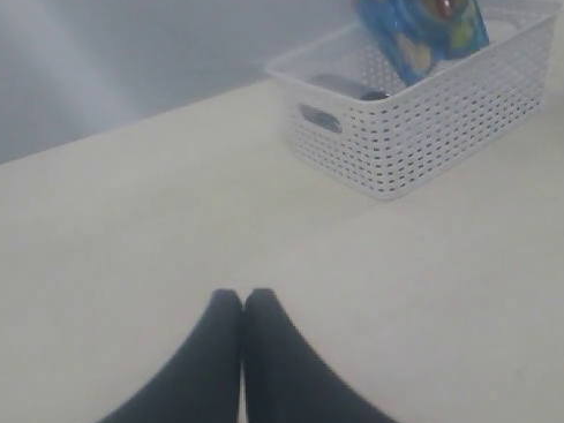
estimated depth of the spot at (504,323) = 34 centimetres
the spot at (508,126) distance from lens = 50 centimetres
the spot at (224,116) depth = 65 centimetres
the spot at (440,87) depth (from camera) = 42 centimetres
